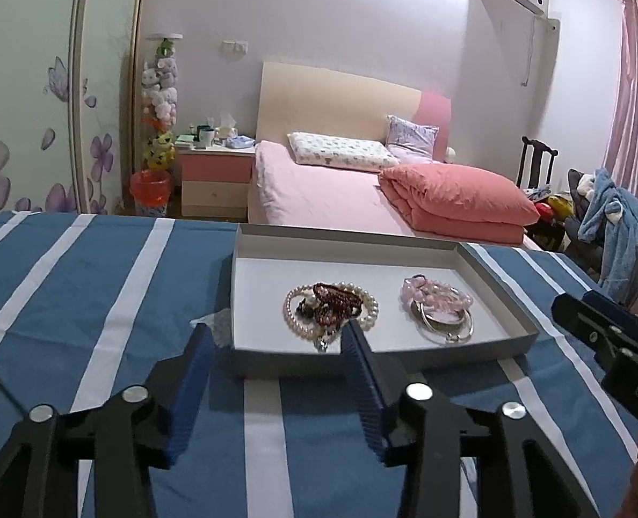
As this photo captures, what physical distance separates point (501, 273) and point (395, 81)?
214.1 centimetres

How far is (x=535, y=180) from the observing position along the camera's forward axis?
2292 mm

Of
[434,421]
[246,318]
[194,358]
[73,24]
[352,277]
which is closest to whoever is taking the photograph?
[434,421]

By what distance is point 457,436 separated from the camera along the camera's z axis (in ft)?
0.20

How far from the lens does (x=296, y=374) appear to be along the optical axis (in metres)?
0.24

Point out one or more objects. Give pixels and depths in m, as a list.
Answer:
- blue-and-white striped cloth (74, 305): 0.255 m
- shallow grey tray (501, 353): 0.298 m

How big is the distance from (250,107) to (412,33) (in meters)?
1.34

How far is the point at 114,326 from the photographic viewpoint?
25.0cm

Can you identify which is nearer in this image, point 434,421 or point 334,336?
point 434,421

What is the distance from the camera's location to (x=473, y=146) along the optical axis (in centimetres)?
255.3

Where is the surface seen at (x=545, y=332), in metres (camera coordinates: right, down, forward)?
(0.309, 0.099, 0.363)

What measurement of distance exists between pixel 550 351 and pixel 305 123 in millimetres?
2079

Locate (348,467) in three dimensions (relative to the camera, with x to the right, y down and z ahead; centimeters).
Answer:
(2.4, 14.0, 19.2)

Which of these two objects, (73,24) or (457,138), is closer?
(73,24)

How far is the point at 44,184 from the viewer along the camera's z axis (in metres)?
0.94

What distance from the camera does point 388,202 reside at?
1.56 meters

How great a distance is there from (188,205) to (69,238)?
171.0cm

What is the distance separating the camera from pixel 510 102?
241.5cm
